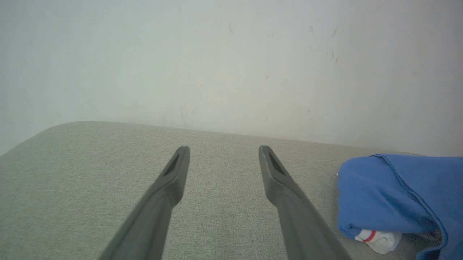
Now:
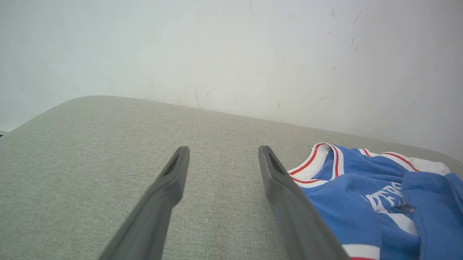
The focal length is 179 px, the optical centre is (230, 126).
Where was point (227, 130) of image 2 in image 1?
[212, 153]
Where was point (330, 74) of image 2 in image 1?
[314, 87]
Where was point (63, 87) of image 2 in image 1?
[43, 114]
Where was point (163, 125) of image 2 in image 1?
[144, 152]
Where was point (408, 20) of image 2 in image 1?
[384, 31]
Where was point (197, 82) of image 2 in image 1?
[182, 101]
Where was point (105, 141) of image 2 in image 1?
[80, 177]
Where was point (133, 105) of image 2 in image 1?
[114, 131]
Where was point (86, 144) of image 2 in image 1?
[60, 181]
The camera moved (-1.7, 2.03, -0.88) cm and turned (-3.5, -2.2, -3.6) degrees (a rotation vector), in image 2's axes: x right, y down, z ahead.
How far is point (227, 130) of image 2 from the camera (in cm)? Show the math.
In image 1: (212, 153)
Lens distortion: small
Without the rotation = (212, 153) rotated by (3.5, 2.2, 3.6) degrees = (218, 141)
Disparity in y = 141 - 130 = 11 px
Pixels from centre = 141 - 126 = 15 px
Depth = (focal length * move down - pixels from centre * move ahead) / disparity = (179 * 2.03 - 15 * (-0.88)) / 11 = (363.37 - (-13.2)) / 11 = 376.57 / 11 = 34.2 cm
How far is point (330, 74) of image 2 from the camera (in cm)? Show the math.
In image 1: (314, 87)
Lens distortion: small
Without the rotation = (314, 87) rotated by (3.5, 2.2, 3.6) degrees = (327, 80)
Disparity in y = 80 - 74 = 6 px, too small to triangulate
Estimated depth ≈ 50.4 cm
